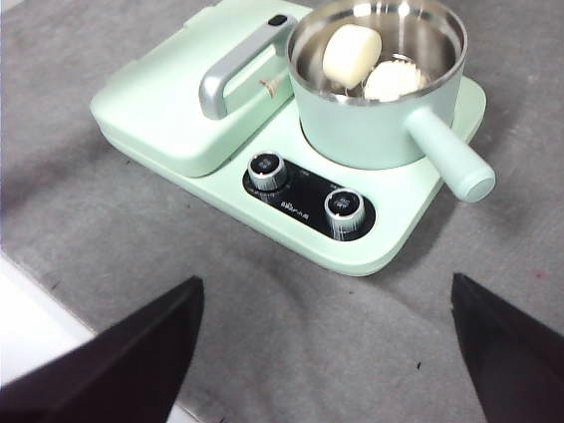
If something is placed just right of the flat griddle lid in the picture, is it on the side of the flat griddle lid that faces the round pleated bun?
[1] no
[2] yes
[2]
Turned a quarter turn clockwise, would the round pleated bun sit above the flat griddle lid in the picture?
[1] no
[2] yes
[1]
